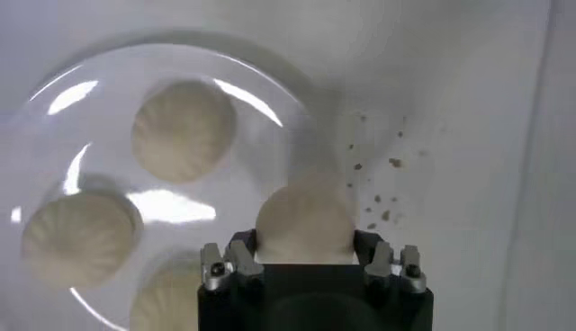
Q: Distance between the spot at pixel (x=238, y=76) and the spot at pixel (x=171, y=181) please
I need it in mm. Answer in a sentence.
A: It's about 128 mm.
Q: Give the depth of the spot at pixel (x=238, y=76) relative to the camera. I need it in mm. Tell me briefly.
A: Around 289 mm.
Q: how far away is the spot at pixel (x=171, y=181) from the camera in this shot
I need it in mm. Tell me briefly.
A: 307 mm.
Q: For this image, determine the depth of the spot at pixel (x=184, y=192). I need it in mm. Tell me briefly.
A: About 311 mm.
Q: For this image, determine the depth of the spot at pixel (x=198, y=245). I need it in mm. Tell me briefly.
A: 318 mm, roughly.
Q: How far into the scene is the spot at pixel (x=188, y=263), counting from the camera, in mm? Answer in a sentence.
A: It's about 314 mm away.
